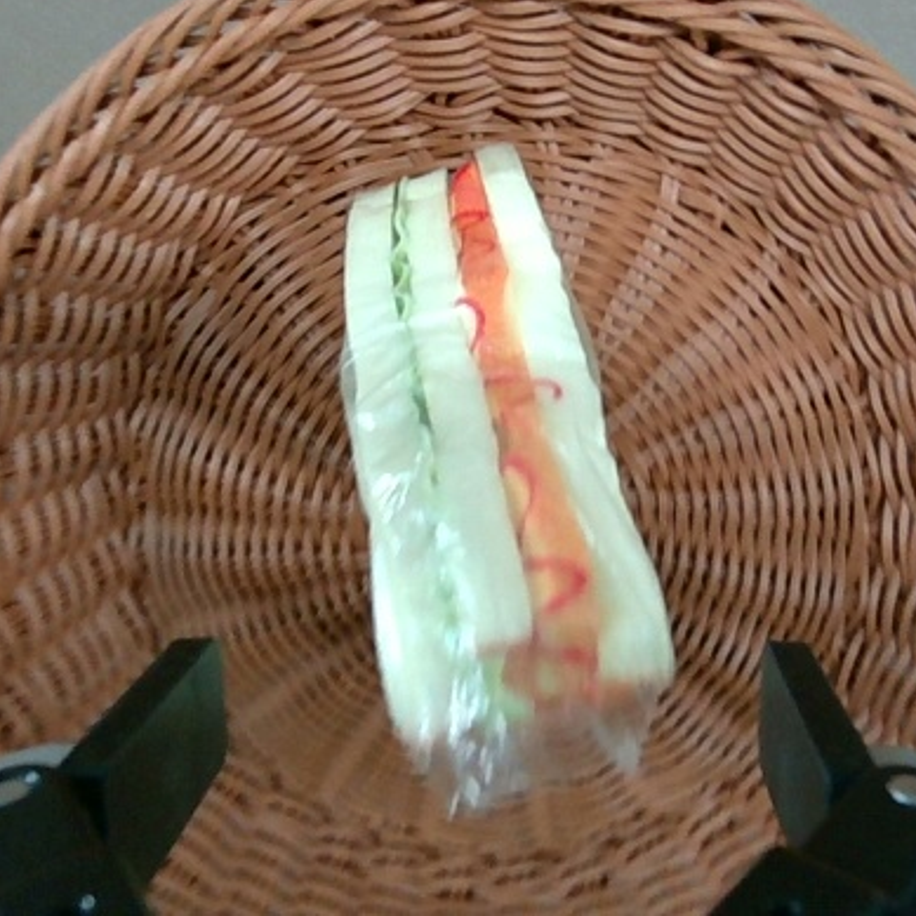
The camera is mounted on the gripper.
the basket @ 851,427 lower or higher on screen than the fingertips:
higher
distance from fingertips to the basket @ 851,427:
144 mm
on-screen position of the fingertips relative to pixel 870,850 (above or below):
above
